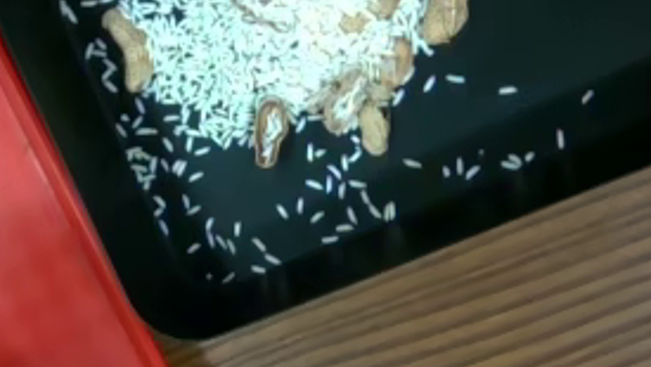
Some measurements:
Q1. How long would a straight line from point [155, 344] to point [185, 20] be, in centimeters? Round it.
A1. My estimate is 13 centimeters.

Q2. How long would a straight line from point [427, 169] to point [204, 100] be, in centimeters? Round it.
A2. My estimate is 9 centimeters.

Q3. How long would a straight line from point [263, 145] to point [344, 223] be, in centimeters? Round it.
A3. My estimate is 4 centimeters.

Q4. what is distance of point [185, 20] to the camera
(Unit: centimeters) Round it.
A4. 30 centimeters, roughly.

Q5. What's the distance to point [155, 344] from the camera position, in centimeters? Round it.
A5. About 31 centimeters.

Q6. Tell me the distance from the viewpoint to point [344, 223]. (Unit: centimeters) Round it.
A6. It's roughly 31 centimeters from the lens.

